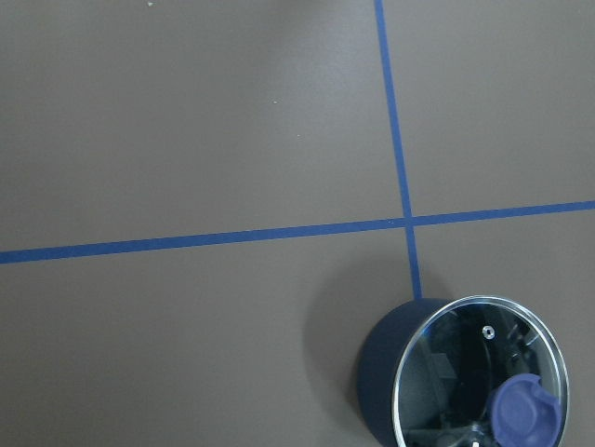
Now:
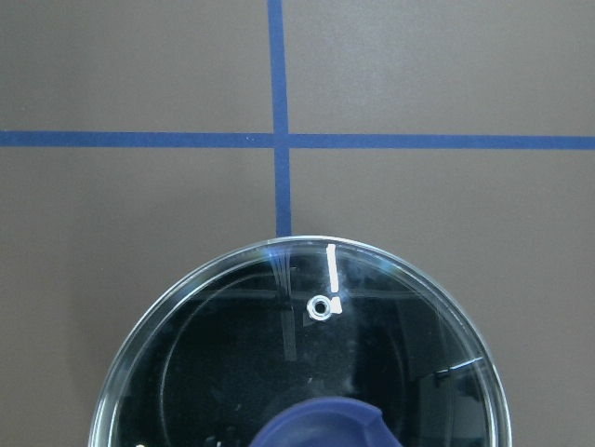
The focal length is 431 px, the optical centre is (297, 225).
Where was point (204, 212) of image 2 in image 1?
[366, 270]
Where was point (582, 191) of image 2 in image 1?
[575, 235]
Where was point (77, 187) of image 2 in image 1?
[290, 261]
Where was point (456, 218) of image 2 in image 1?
[508, 259]
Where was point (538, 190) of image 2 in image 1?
[551, 237]
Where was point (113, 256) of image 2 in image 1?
[317, 304]
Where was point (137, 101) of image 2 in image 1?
[319, 201]
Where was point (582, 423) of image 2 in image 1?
[581, 375]
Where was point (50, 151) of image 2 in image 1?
[271, 239]
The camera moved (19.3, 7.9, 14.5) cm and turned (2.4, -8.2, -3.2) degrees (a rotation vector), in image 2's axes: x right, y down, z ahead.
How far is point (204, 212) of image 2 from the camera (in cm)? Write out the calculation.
Match in image 1: (366, 270)
Lens distortion: small
Without the rotation = (366, 270) rotated by (-2.4, 8.2, 3.2) degrees = (428, 296)
Parallax in x = 428 - 204 = 224 px
Pixels from centre = 428 - 297 = 131 px
Depth = (focal length * move right - pixels from centre * move ahead) / parallax = (431 * 19.3 - 131 * 14.5) / 224 = (8318.3 - 1899.5) / 224 = 6418.8 / 224 = 28.7 cm
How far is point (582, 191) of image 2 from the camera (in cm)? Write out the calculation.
Match in image 1: (575, 235)
Lens distortion: small
Without the rotation = (575, 235) rotated by (-2.4, 8.2, 3.2) degrees = (671, 274)
Parallax in x = 671 - 582 = 89 px
Pixels from centre = 671 - 297 = 374 px
Depth = (focal length * move right - pixels from centre * move ahead) / parallax = (431 * 19.3 - 374 * 14.5) / 89 = (8318.3 - 5423) / 89 = 2895.3 / 89 = 32.5 cm
